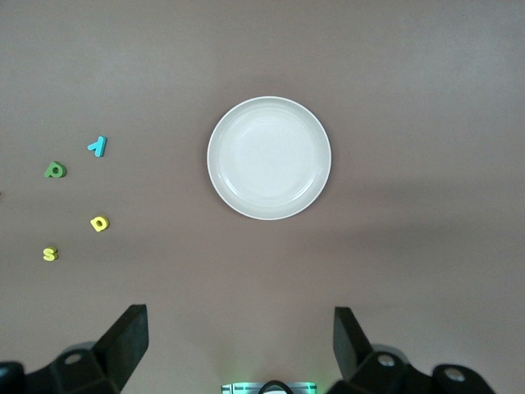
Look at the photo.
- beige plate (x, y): (270, 158)
